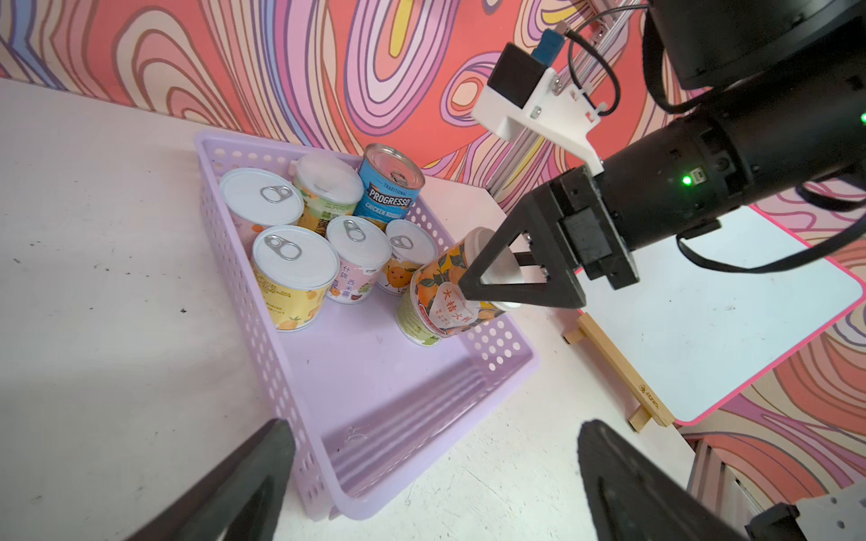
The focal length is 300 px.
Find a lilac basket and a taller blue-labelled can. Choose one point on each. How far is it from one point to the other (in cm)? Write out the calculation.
Lilac basket: pixel (380, 401), depth ≈ 29.5 cm
Taller blue-labelled can: pixel (392, 177), depth ≈ 37.2 cm
Difference across the image ≈ 22.5 cm
Depth difference = 37.2 - 29.5 = 7.7 cm
Distance = √(difference across the image² + depth difference²) = √(22.5² + 7.7²) = 23.8 cm
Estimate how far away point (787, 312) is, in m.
0.460
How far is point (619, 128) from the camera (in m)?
0.691
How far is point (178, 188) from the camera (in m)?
0.332
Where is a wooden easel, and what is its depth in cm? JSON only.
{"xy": [651, 410], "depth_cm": 47.0}
